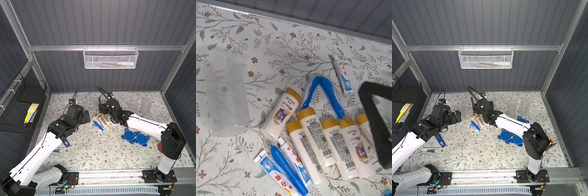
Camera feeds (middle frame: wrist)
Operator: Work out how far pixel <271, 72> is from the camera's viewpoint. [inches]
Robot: Roughly 17.6 in from the viewpoint.
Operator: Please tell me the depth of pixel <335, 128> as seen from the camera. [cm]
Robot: Looks like 41.9 cm.
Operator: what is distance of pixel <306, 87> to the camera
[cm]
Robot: The depth is 46.5 cm.
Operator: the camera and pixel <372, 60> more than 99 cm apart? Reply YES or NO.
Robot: NO.
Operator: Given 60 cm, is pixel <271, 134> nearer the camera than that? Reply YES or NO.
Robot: YES.
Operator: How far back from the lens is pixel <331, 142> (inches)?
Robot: Depth: 15.9 in.
